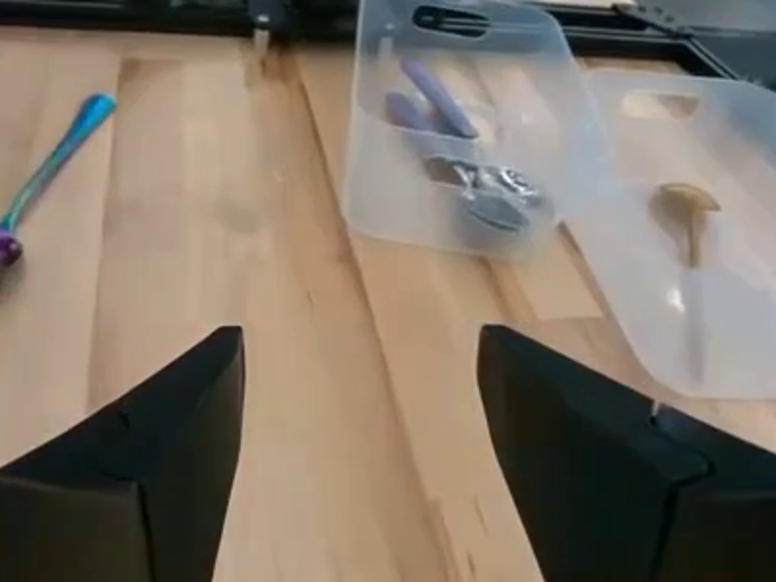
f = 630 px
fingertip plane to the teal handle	33.4cm
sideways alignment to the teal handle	Left: 15.5cm
